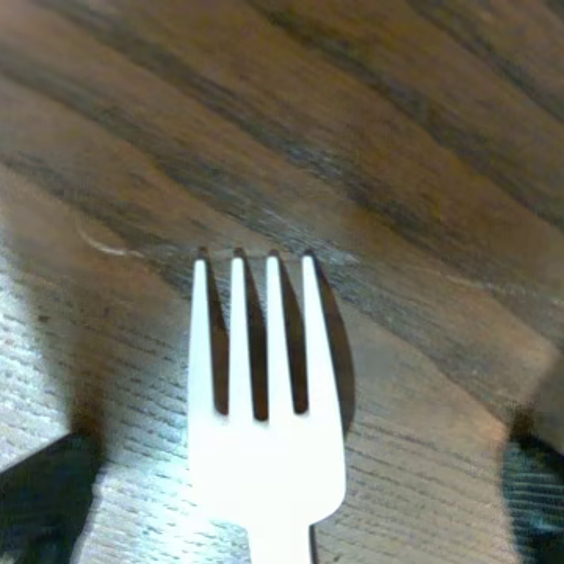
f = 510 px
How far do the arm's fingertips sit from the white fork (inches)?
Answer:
0.4 inches
